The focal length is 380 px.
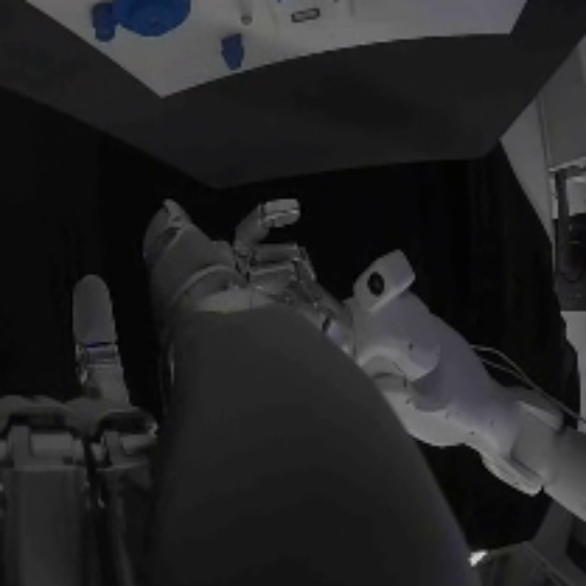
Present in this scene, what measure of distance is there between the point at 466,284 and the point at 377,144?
784mm

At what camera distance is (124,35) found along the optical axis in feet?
0.97

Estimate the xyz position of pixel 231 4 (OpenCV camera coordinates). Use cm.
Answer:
(-4.0, -19.8, 29.0)

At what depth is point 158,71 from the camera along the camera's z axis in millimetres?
370

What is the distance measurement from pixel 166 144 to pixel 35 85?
0.27 metres

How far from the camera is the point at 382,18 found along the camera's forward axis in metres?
0.32

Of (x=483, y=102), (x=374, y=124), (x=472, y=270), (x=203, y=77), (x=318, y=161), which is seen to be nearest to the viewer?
(x=203, y=77)

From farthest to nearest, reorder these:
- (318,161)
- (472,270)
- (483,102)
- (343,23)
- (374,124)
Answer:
(472,270) > (318,161) > (374,124) > (483,102) > (343,23)

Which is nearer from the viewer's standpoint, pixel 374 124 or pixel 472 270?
pixel 374 124

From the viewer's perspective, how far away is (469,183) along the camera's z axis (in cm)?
128.6

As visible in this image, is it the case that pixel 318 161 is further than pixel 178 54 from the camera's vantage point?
Yes

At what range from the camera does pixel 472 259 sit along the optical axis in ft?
4.24

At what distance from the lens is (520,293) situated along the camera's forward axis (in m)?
1.28

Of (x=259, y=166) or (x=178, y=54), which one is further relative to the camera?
(x=259, y=166)

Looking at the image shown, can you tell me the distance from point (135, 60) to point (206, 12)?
3.74 inches

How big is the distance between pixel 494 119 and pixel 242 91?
15.05 inches

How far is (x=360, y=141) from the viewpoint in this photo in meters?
0.66

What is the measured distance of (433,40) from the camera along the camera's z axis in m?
0.36

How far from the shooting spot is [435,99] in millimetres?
493

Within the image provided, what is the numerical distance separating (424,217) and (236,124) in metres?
0.85

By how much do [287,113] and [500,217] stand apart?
1074 millimetres

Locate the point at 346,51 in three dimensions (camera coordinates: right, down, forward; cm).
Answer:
(6.5, -20.4, 38.3)

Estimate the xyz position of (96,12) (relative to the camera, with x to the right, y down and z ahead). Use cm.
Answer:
(-14.2, -18.8, 24.6)
